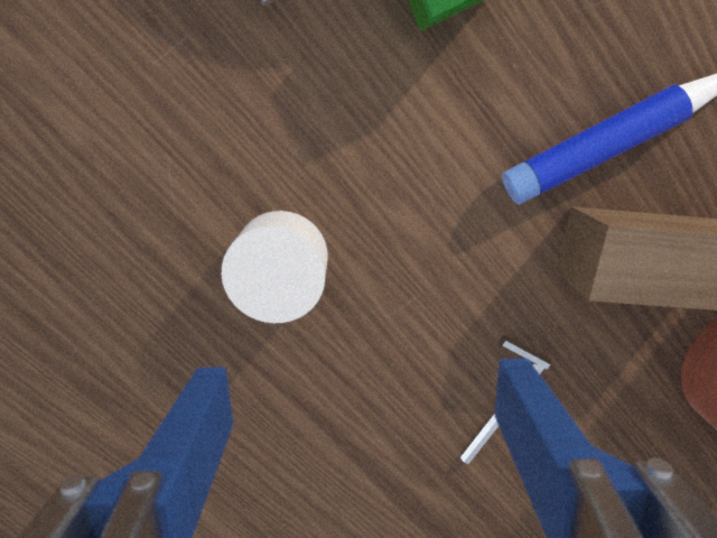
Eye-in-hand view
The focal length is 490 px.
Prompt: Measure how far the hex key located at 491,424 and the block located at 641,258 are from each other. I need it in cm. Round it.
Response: The distance is about 13 cm.

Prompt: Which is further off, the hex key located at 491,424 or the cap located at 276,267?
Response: The hex key.

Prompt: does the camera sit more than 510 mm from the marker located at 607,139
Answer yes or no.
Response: No.

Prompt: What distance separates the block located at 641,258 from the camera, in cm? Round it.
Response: I'd say 22 cm.

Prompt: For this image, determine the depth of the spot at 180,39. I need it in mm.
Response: Estimated at 222 mm.

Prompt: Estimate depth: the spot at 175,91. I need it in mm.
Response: Looks like 229 mm.

